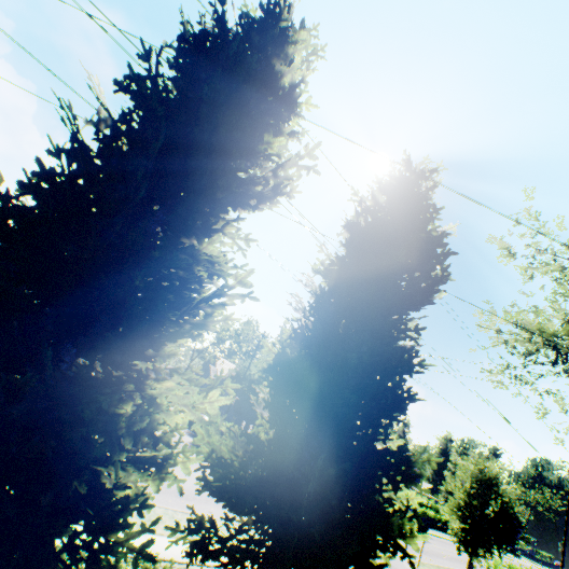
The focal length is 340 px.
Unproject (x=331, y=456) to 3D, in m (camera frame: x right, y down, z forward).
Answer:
(1.01, 3.66, 7.17)

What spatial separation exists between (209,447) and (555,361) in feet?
69.2

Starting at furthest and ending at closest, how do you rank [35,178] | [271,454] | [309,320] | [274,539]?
1. [309,320]
2. [274,539]
3. [271,454]
4. [35,178]

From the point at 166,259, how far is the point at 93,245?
3.49ft

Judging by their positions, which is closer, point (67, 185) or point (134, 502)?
point (134, 502)

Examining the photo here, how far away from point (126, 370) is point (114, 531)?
197cm

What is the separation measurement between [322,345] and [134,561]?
5.20 m

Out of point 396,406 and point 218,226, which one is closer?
point 218,226

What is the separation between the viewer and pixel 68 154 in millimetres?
4511

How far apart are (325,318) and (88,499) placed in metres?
5.77

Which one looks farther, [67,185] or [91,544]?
[67,185]

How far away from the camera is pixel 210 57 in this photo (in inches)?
241

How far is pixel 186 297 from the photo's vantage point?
5957mm

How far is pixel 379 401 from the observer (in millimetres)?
7653

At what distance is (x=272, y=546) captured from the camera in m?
6.86

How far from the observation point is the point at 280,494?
676 centimetres

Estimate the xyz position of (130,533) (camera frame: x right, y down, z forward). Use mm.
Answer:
(-1762, 2883, 3961)

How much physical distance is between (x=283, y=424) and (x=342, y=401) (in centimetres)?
151

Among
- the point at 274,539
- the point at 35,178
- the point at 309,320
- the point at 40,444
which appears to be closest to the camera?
the point at 40,444

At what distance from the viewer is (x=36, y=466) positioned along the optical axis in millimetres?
3818

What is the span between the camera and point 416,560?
18.7 m

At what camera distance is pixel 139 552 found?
12.5ft

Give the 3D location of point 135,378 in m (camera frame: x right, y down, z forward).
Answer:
(-1.93, 1.23, 4.52)
